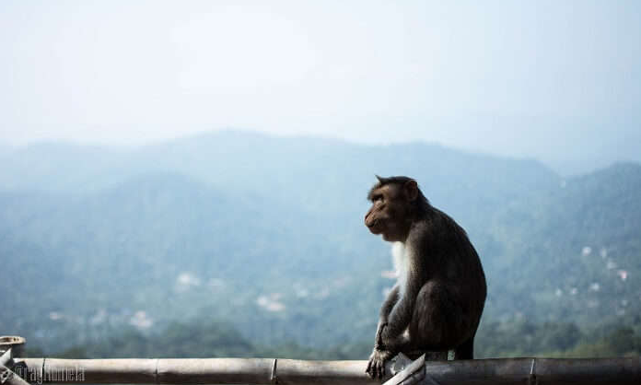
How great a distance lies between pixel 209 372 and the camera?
10.7ft

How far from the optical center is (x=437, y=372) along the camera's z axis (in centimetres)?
279

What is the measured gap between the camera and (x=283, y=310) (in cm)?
2624

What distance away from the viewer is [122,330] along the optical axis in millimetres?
25582

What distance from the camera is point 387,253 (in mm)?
23626

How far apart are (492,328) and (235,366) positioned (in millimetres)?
16727

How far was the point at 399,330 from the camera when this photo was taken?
3366mm

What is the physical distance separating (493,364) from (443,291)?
2.05 ft

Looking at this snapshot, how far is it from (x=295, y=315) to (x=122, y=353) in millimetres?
6585

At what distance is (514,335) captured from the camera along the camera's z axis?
18.2 metres

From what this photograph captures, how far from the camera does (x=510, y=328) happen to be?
18893mm

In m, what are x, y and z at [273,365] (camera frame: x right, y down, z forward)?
(-0.22, 0.83, 3.18)

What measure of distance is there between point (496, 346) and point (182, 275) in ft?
47.4

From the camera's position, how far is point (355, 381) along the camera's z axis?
122 inches

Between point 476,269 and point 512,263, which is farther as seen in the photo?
point 512,263

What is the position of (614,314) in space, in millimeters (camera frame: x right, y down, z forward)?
(7800, 3236, 17471)

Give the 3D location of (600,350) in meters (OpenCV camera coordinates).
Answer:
(6.58, 3.72, 15.53)

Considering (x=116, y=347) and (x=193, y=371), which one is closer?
(x=193, y=371)

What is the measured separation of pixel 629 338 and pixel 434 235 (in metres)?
13.4

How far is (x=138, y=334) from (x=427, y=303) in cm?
2322

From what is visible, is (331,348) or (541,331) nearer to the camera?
(541,331)

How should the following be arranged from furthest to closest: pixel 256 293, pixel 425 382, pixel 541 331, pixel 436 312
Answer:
pixel 256 293 > pixel 541 331 > pixel 436 312 > pixel 425 382

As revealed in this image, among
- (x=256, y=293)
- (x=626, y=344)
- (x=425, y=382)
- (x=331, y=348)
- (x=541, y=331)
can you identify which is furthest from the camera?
(x=256, y=293)
